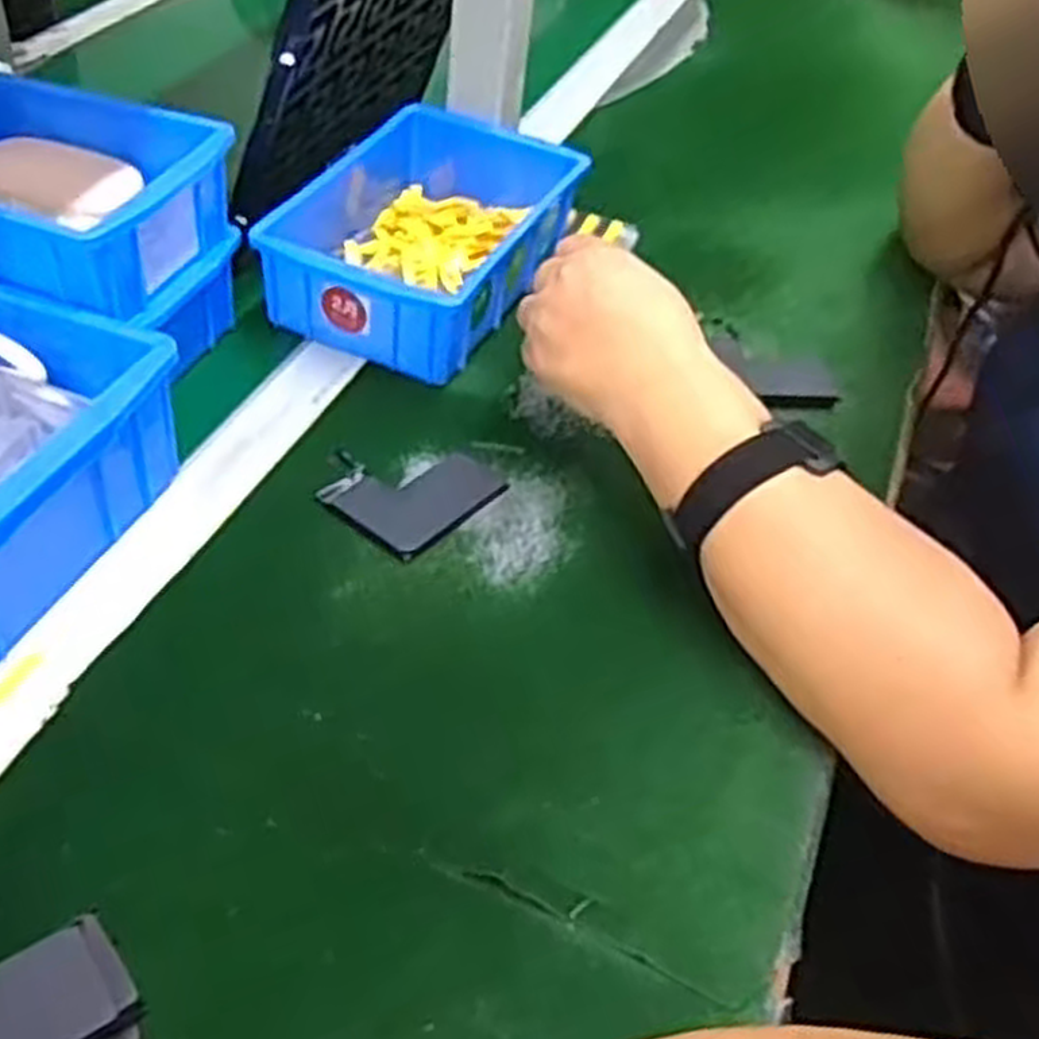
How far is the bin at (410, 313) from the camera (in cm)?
67.0
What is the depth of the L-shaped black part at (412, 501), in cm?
56.5
